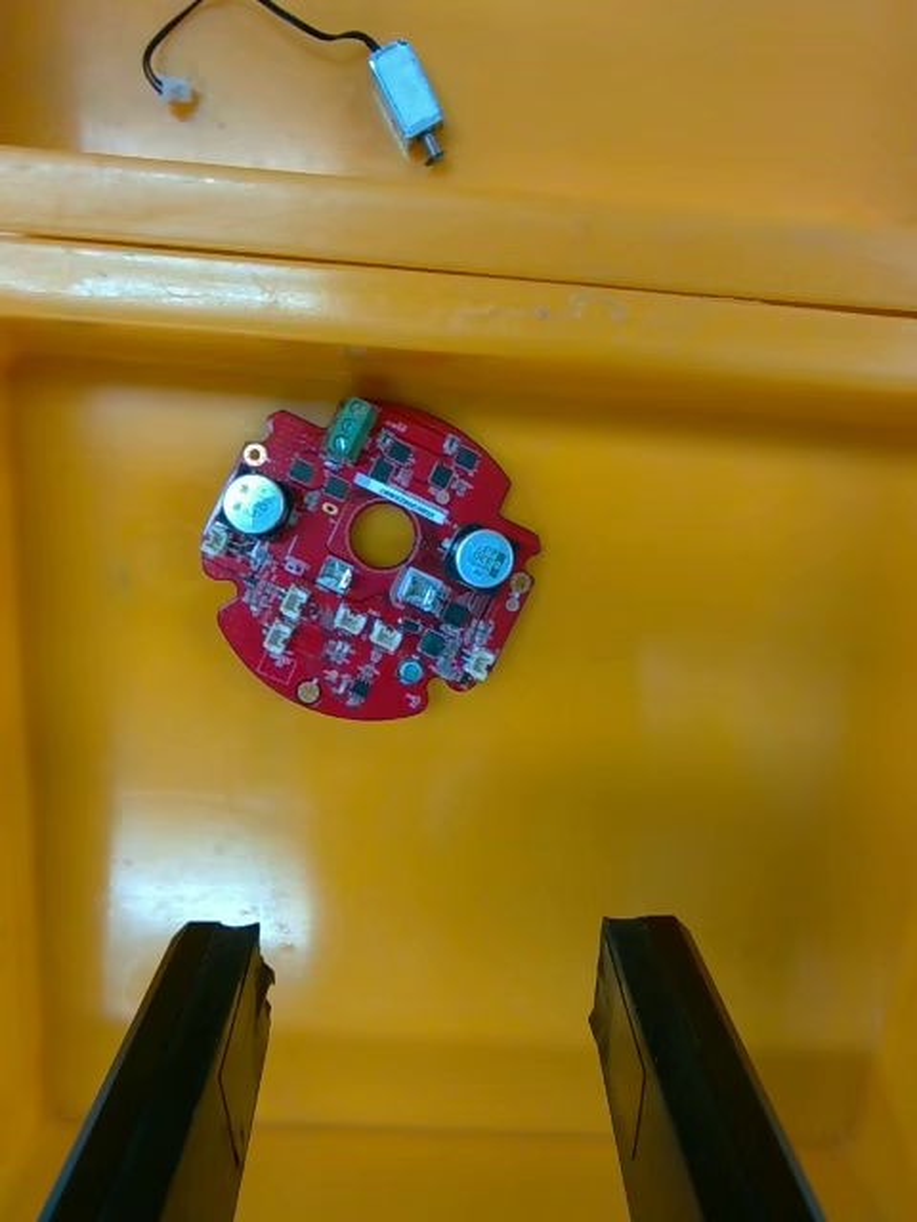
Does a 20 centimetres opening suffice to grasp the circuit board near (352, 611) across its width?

yep

